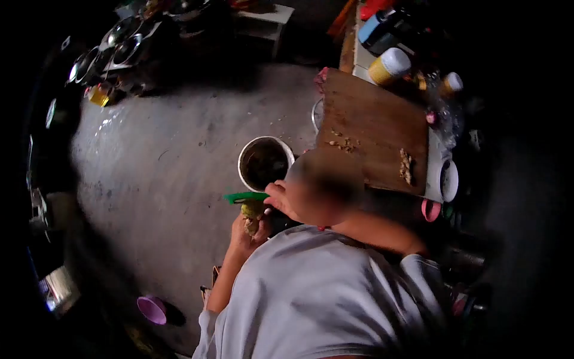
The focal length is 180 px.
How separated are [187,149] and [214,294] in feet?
4.040

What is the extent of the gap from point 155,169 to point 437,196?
6.072 ft

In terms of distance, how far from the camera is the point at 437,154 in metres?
0.671

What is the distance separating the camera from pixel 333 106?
517mm

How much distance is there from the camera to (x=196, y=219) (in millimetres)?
1240

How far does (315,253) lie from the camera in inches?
10.68

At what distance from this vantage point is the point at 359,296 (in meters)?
0.188

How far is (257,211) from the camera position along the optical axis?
1.162 ft

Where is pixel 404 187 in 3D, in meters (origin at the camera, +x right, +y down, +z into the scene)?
(0.374, 0.014, 0.592)

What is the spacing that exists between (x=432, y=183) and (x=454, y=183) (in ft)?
0.525

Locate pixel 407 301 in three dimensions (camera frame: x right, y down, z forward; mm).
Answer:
(138, 154, 174)

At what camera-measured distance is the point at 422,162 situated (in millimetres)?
645

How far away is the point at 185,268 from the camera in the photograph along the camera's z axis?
1.196 meters

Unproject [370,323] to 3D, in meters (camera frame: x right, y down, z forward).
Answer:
(0.078, 0.157, 0.151)

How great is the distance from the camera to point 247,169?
1.219 meters

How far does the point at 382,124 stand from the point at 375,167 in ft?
0.551
